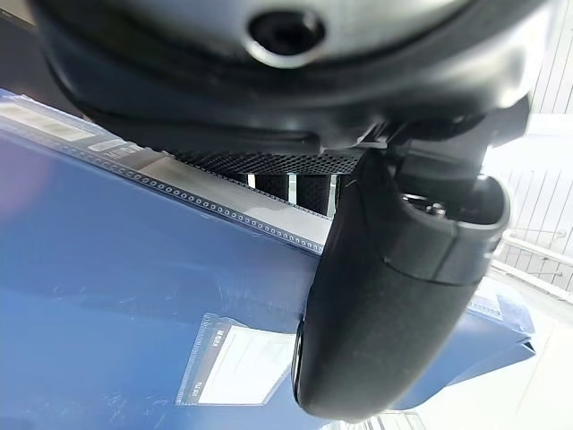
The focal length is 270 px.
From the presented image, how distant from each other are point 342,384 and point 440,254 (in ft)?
0.156

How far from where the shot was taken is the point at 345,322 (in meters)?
0.067

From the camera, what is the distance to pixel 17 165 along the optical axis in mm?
74

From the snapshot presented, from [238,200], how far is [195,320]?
0.169ft

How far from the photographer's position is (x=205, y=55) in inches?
1.82

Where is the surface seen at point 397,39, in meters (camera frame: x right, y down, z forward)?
(0.015, -0.029, 0.043)

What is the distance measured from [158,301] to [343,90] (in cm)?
9.6

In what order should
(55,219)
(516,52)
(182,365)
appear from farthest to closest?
1. (182,365)
2. (55,219)
3. (516,52)

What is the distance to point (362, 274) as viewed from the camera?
60mm

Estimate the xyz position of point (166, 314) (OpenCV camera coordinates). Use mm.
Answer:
(-51, 34, 106)

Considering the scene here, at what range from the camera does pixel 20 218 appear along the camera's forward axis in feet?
0.274

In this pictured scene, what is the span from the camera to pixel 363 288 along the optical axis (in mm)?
61

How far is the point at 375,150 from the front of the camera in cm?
6.0

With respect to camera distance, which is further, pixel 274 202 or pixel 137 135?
pixel 274 202

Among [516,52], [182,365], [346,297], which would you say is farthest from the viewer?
[182,365]

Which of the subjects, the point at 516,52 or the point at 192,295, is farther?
the point at 192,295

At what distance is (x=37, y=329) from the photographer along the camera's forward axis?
109mm

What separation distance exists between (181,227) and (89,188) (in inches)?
1.10

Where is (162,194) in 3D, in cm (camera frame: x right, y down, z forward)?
(-4.0, -0.9, 8.1)

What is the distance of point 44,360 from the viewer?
12.0cm

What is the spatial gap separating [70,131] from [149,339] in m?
0.082
